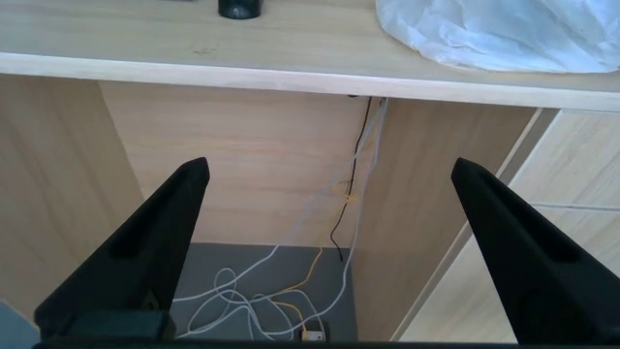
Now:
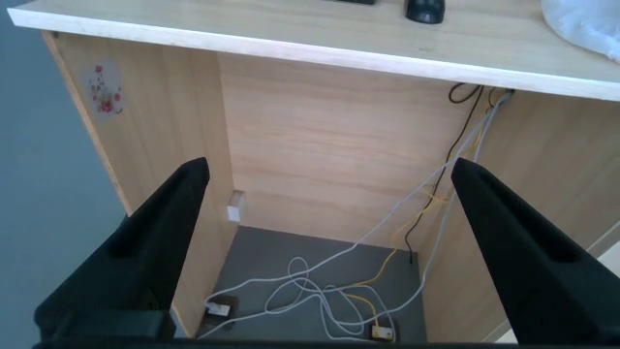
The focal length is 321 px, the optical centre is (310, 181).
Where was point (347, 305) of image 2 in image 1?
[276, 313]
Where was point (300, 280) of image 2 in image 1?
[227, 293]
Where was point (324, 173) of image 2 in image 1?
[236, 179]
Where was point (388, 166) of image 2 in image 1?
[300, 166]
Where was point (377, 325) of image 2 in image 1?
[305, 330]
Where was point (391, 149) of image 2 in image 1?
[299, 149]
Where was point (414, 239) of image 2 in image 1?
[340, 236]
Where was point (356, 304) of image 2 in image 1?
[285, 311]
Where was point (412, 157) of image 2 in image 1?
[321, 155]
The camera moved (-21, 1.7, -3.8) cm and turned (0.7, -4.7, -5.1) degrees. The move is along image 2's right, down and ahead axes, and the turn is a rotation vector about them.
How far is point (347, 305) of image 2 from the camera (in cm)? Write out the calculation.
In image 1: (276, 313)
Lens distortion: small
With the camera's turn undone = (276, 313) rotated by (-0.7, 4.7, 5.1) degrees = (291, 314)
Disparity in x = 291 - 347 = -56 px
Pixels from centre = 291 - 310 = -19 px
Depth = (focal length * move right - pixels from centre * move ahead) / disparity = (321 * (-21) - (-19) * (-3.8)) / (-56) = (-6741 - 72.2) / (-56) = -6813.2 / (-56) = 121.7 cm
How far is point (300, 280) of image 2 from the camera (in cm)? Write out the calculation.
In image 1: (227, 293)
Lens distortion: small
With the camera's turn undone = (227, 293) rotated by (-0.7, 4.7, 5.1) degrees = (245, 289)
Disparity in x = 245 - 300 = -55 px
Pixels from centre = 245 - 310 = -65 px
Depth = (focal length * move right - pixels from centre * move ahead) / disparity = (321 * (-21) - (-65) * (-3.8)) / (-55) = (-6741 - 247) / (-55) = -6988 / (-55) = 127.1 cm
